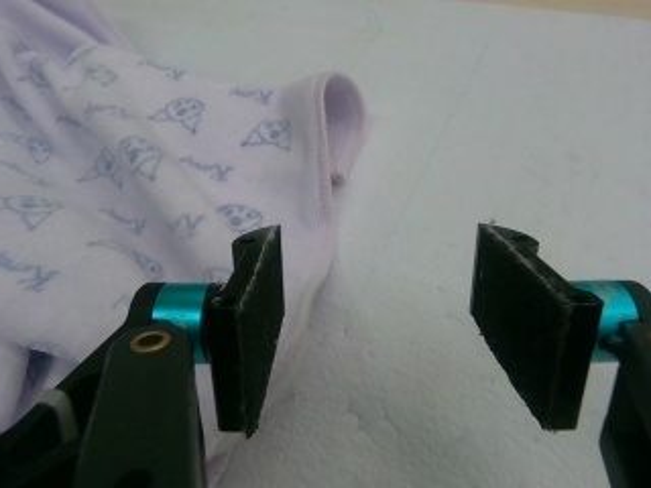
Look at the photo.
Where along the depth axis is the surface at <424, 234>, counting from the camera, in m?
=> 0.185
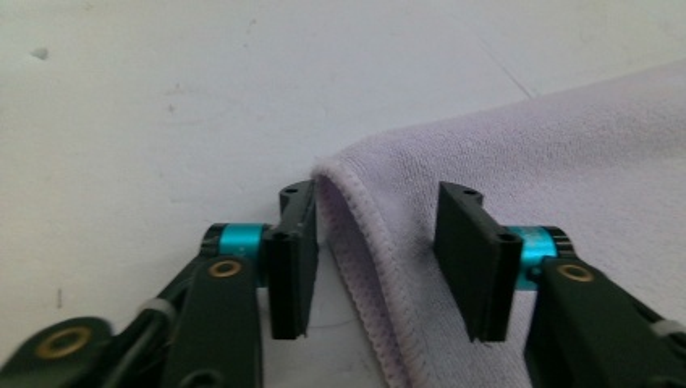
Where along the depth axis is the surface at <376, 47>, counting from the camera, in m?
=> 0.166
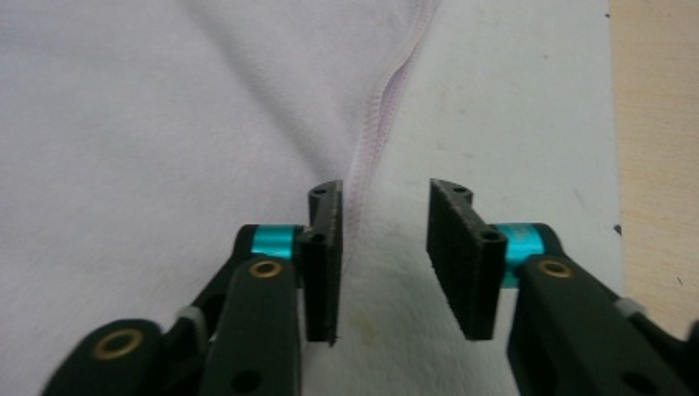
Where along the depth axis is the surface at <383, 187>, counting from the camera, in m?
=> 0.133
